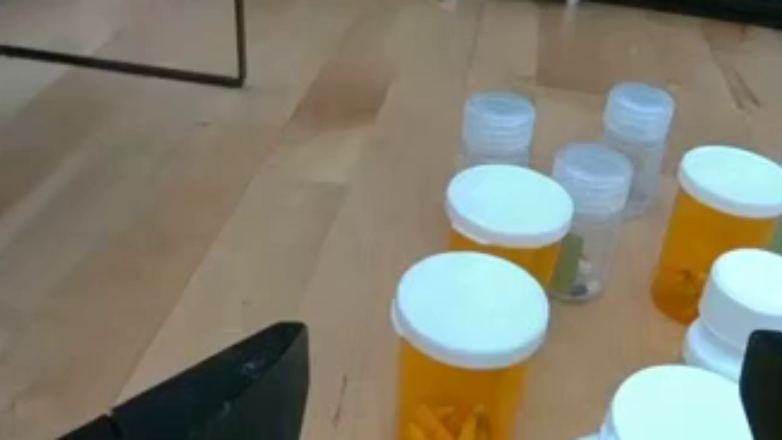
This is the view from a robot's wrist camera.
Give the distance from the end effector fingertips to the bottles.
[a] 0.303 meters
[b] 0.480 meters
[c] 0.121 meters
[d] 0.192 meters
c

